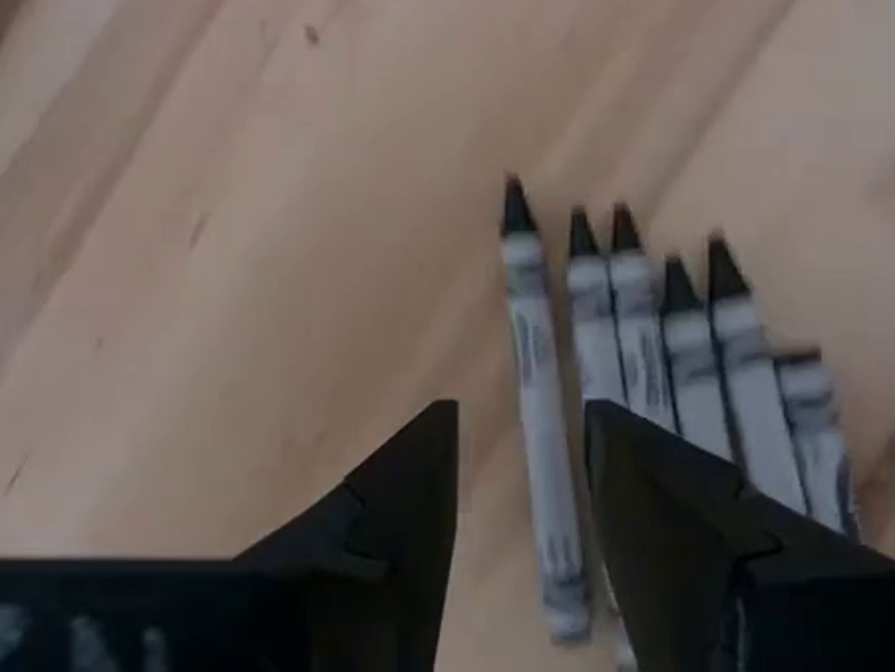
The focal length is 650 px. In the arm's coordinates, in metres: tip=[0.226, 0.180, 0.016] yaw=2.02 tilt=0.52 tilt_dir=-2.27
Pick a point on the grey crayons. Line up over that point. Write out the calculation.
Grey crayons: at (653, 354)
Spot straight below the gripper: (548, 427)
Gap right in the picture ~ 0.020 m
Gap up in the picture ~ 0.014 m
Picture right, in the arm's axes = (cos(yaw), sin(yaw)) = (cos(2.02), sin(2.02)) = (-0.434, 0.901)
Picture up, in the arm's axes = (-sin(yaw), cos(yaw)) = (-0.901, -0.434)
Move = gap right * picture right + gap up * picture up = 0.020 * (-0.434, 0.901) + 0.014 * (-0.901, -0.434) = (-0.021, 0.012) m
Goal = tip + move = (0.226, 0.180) + (-0.021, 0.012) = (0.205, 0.192) m
Distance to move = sqrt((-0.021)**2 + 0.012**2) = 0.024 m
Lined up before moving (within 0.02 m)? 0.024 >= 0.02, so no
